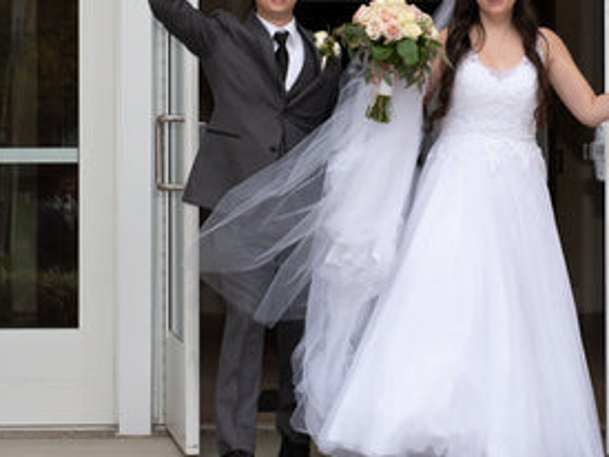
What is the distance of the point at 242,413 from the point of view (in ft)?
13.6

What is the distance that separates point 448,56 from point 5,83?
1.63 meters

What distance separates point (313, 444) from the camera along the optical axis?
4728 millimetres

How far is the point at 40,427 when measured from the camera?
489 cm

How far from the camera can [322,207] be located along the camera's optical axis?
13.7ft

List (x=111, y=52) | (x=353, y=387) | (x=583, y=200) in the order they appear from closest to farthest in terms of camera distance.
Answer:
(x=353, y=387) → (x=111, y=52) → (x=583, y=200)

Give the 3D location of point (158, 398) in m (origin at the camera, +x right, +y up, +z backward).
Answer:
(-0.52, -0.60, -4.86)

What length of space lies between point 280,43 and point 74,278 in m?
1.27

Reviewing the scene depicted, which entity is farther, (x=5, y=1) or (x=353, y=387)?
(x=5, y=1)

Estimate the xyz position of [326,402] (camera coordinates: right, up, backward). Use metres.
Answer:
(0.07, -0.53, -4.16)

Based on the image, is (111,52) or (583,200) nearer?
(111,52)

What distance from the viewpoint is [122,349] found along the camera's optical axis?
15.7 feet

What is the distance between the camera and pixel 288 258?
418cm

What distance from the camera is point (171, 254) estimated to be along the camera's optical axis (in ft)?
15.4

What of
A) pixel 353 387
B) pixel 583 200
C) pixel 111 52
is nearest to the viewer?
pixel 353 387

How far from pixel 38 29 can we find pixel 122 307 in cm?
103

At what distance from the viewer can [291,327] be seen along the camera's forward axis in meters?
4.34

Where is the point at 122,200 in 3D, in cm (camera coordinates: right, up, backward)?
(-64, 10, -476)

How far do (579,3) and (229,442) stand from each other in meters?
6.71

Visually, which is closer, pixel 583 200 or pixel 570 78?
pixel 570 78

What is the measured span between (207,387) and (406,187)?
196 cm

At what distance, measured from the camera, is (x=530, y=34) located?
4289mm

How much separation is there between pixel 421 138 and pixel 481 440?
3.23 ft
